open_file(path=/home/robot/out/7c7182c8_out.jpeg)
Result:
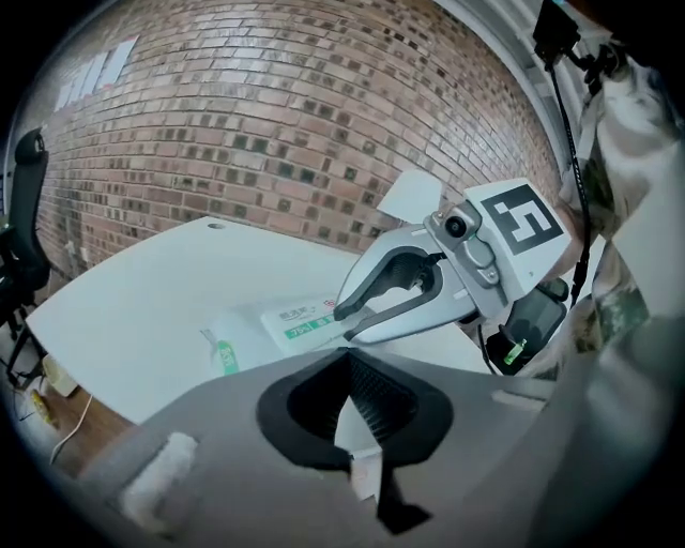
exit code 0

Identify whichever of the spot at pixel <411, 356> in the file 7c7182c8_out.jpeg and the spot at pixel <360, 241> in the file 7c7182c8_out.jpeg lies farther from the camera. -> the spot at pixel <360, 241> in the file 7c7182c8_out.jpeg
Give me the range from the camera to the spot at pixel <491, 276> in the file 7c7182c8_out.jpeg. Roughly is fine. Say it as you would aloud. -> ten centimetres
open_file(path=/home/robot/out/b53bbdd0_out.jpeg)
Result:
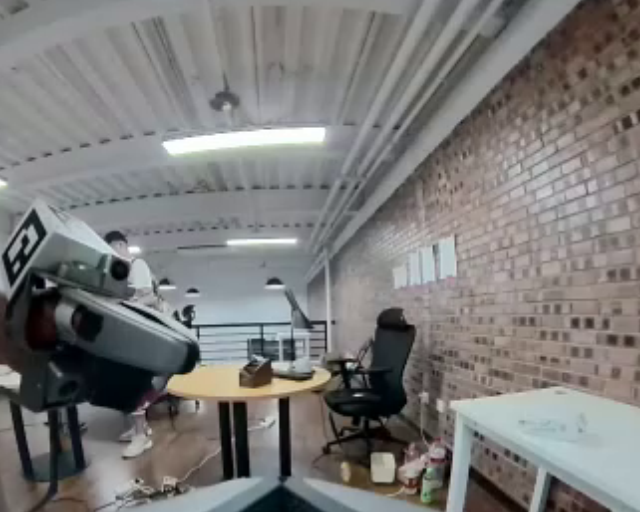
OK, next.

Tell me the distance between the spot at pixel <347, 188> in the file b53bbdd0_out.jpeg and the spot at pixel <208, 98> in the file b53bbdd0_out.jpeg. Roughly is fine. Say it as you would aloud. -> one hundred seventy-nine centimetres
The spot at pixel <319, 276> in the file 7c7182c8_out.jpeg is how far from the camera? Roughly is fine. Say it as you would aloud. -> thirty-eight centimetres
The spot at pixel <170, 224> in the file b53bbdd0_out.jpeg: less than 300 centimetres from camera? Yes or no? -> no
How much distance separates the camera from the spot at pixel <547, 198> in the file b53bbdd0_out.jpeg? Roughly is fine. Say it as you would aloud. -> one hundred twenty-eight centimetres
